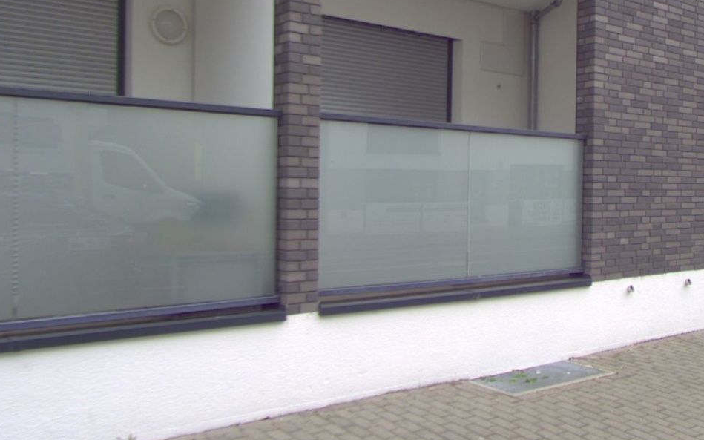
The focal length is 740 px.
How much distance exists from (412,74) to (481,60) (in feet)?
2.68

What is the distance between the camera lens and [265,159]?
187 inches

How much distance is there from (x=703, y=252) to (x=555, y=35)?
2698 millimetres

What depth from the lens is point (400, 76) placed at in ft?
24.1

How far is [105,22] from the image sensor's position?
5925 millimetres

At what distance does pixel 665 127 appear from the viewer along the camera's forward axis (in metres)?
6.62

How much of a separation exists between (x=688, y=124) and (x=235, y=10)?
4366 mm

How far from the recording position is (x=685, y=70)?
676 centimetres

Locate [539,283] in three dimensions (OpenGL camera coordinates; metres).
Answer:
(1.49, -0.49, -5.72)

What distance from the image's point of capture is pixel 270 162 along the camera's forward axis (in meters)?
4.77

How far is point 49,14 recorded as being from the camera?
574cm

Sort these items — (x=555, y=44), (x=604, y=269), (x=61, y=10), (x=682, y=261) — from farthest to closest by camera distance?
(x=555, y=44) → (x=682, y=261) → (x=604, y=269) → (x=61, y=10)

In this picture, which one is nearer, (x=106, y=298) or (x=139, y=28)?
(x=106, y=298)

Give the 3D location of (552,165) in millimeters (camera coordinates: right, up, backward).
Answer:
(1669, 433, -5972)

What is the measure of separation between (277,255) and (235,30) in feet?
5.46

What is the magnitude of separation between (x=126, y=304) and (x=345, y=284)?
1.33 m

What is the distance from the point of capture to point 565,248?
240 inches

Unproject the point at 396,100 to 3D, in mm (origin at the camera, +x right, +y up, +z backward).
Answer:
(454, 1148, -7351)

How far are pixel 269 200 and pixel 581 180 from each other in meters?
2.84

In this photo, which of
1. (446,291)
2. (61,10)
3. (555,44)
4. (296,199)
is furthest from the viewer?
(555,44)

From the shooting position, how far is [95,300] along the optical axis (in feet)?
13.9

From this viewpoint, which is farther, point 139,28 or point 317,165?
point 139,28
